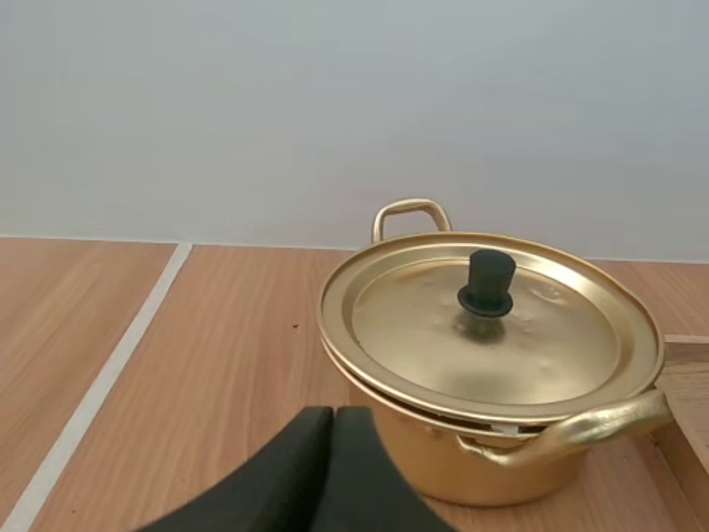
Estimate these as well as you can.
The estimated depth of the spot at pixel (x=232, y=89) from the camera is 43.5 centimeters.
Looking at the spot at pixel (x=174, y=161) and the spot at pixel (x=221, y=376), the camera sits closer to the spot at pixel (x=221, y=376).
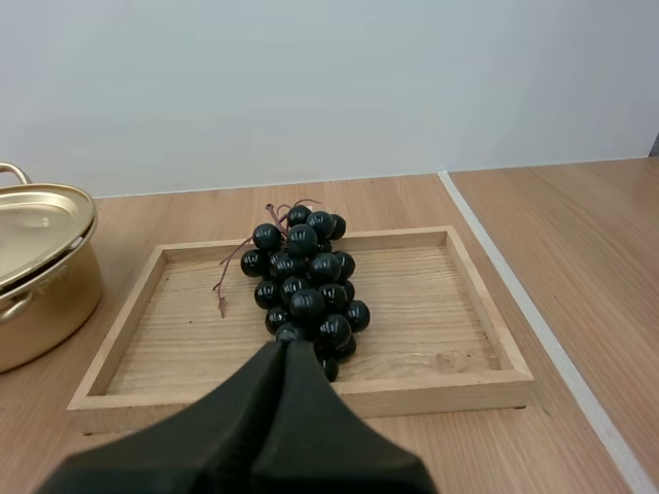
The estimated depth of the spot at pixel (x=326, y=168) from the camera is 47.4 centimeters.
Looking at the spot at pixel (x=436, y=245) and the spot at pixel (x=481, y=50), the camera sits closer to the spot at pixel (x=436, y=245).
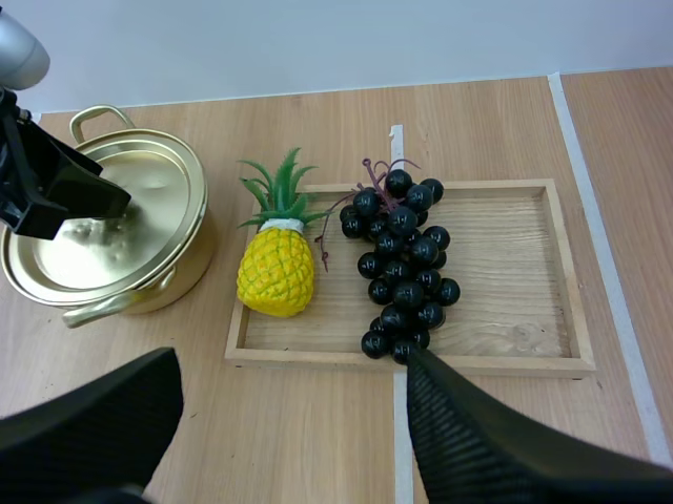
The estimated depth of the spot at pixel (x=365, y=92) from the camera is 45.0 centimeters.
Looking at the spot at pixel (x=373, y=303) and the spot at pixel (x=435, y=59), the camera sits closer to the spot at pixel (x=373, y=303).
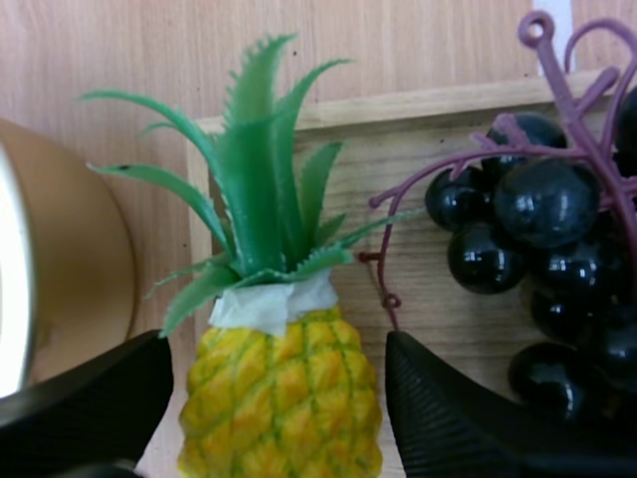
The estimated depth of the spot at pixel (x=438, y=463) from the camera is 7.6 centimeters.
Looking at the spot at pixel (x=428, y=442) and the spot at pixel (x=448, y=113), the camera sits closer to the spot at pixel (x=428, y=442).
